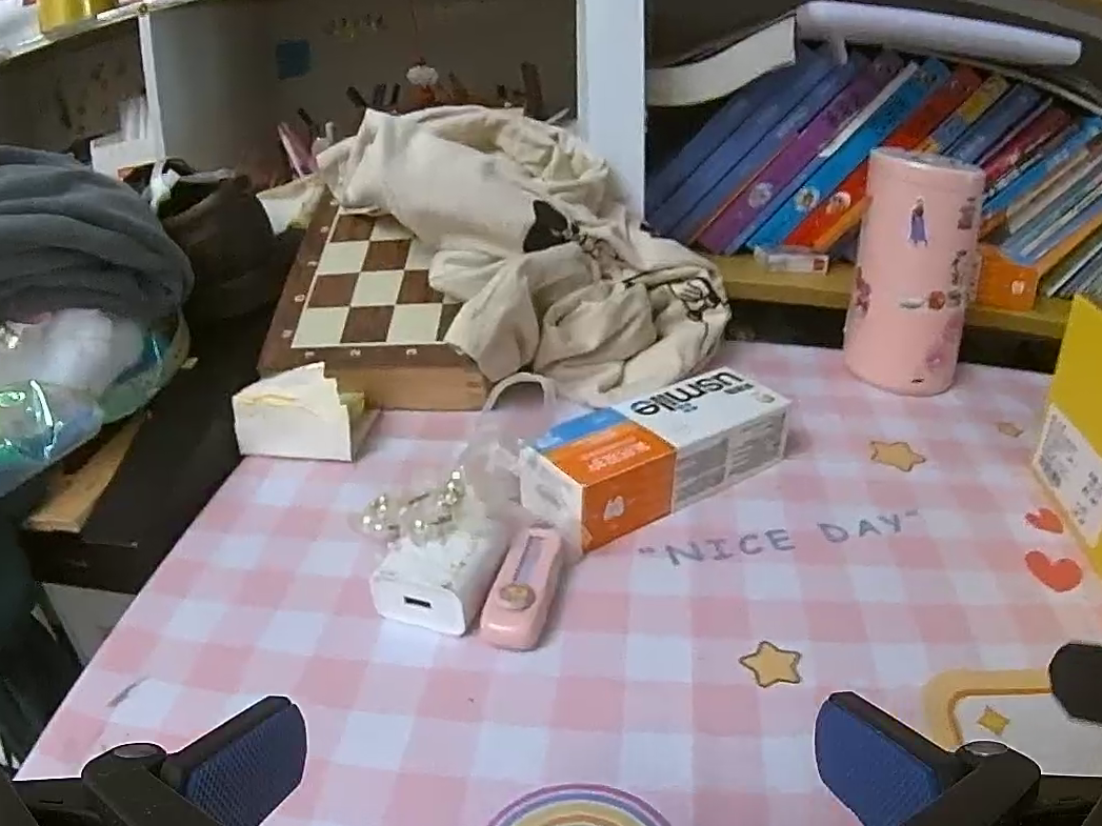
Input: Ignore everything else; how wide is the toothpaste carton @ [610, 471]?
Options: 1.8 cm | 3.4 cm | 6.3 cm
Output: 6.3 cm
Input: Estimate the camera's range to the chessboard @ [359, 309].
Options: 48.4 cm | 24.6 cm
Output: 48.4 cm
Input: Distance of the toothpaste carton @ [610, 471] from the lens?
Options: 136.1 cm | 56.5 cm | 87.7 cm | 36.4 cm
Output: 36.4 cm
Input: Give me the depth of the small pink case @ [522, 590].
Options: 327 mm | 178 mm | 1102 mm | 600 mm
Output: 327 mm
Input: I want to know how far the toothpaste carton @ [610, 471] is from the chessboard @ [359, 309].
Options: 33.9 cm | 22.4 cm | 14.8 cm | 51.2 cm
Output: 22.4 cm
